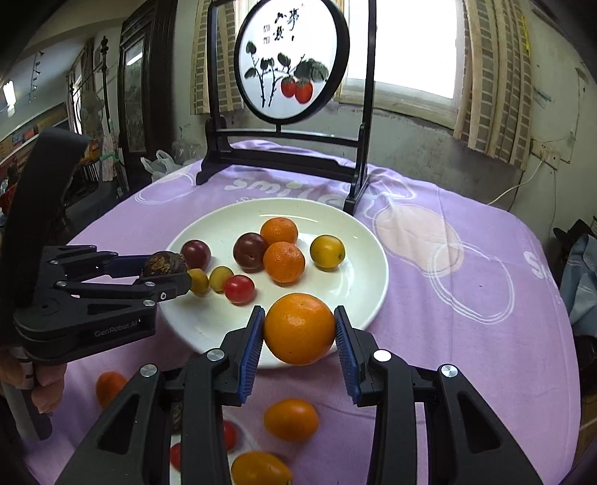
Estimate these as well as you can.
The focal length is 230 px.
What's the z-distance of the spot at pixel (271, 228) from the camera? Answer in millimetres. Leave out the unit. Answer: 267
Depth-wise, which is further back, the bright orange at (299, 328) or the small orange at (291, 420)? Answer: small orange
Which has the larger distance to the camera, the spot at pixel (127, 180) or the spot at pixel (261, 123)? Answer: spot at pixel (127, 180)
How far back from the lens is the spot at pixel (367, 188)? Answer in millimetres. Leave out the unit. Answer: 438
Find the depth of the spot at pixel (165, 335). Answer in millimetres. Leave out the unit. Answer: 196
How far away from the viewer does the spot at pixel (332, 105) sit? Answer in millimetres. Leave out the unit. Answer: 861
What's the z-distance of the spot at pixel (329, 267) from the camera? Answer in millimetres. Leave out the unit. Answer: 253
